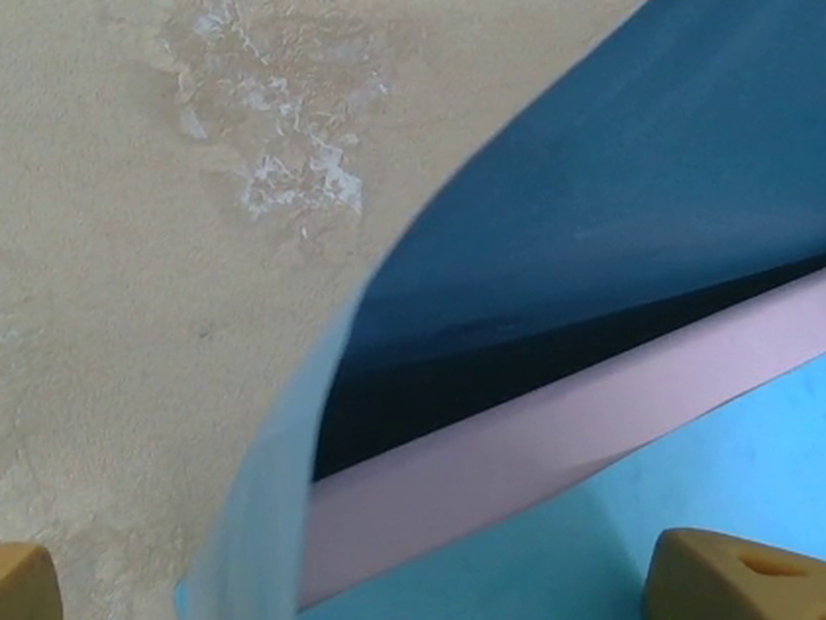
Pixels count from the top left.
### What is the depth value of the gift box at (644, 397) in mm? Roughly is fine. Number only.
106

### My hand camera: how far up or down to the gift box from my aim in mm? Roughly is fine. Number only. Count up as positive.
+12

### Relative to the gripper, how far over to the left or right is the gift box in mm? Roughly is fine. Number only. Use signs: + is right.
+41

